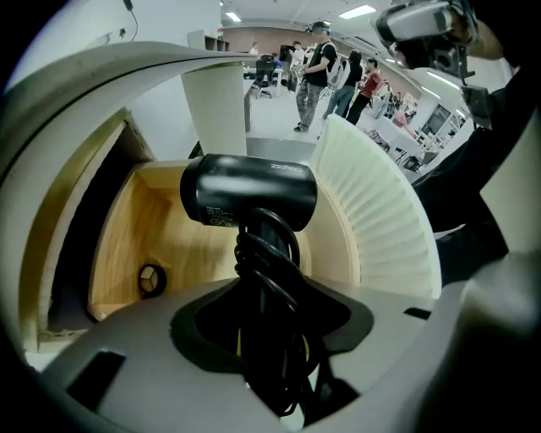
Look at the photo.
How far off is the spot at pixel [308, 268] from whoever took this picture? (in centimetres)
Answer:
About 20.2 centimetres.
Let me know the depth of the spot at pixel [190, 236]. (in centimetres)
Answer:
About 20.4 centimetres.
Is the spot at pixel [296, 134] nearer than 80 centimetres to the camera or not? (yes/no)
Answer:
No.
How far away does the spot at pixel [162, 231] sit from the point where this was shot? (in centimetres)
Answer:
About 19.7 centimetres.
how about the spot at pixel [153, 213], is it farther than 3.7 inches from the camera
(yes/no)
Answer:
Yes.
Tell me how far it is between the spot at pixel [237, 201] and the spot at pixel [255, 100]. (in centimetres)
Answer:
About 337.7 centimetres.
